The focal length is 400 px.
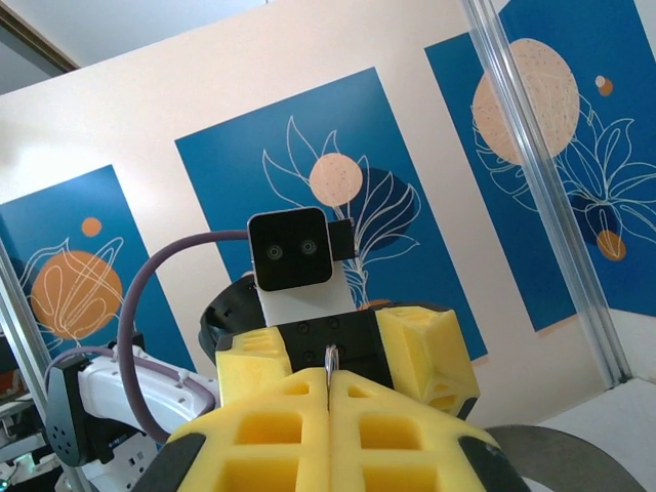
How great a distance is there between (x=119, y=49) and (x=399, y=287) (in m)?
2.293

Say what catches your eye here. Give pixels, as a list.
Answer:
- metal ring (330, 359)

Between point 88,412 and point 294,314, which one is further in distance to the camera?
point 88,412

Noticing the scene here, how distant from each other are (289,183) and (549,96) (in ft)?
1.647

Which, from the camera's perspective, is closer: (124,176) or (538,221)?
(124,176)

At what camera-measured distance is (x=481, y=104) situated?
80.3 centimetres

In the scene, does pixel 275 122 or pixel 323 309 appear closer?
pixel 323 309

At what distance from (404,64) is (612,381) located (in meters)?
0.765

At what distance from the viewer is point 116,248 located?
2.432 ft

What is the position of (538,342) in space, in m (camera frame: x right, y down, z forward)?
(0.431, 0.196, 0.811)

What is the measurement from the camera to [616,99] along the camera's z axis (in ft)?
1.980

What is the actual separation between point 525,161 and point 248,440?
0.867 meters

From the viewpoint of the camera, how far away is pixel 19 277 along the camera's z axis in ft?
2.380

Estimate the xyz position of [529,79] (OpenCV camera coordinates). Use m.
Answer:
(0.386, -0.316, 0.758)

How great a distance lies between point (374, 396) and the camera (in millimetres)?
78

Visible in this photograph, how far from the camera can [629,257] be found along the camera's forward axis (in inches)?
27.16

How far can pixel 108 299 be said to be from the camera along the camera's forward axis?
73.9 cm

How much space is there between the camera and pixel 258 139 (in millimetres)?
768
